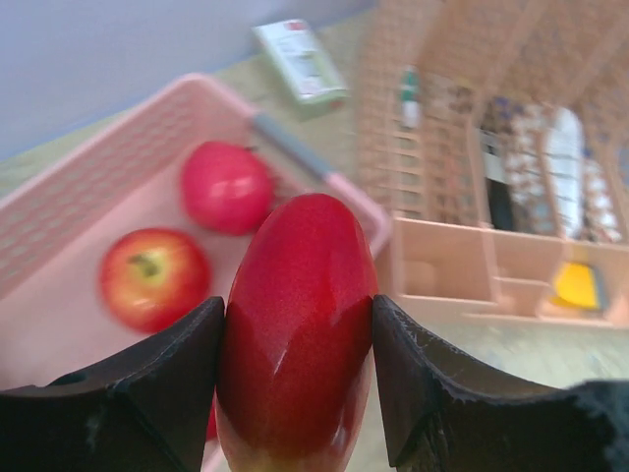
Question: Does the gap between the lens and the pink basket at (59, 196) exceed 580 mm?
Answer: No.

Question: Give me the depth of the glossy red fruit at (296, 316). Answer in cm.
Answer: About 12.0 cm.

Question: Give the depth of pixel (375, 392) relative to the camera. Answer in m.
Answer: About 0.335 m.

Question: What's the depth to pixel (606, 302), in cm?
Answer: About 37.0 cm.

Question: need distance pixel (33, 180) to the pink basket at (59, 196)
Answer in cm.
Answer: About 2.3 cm.

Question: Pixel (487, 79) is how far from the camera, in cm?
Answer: About 46.5 cm.

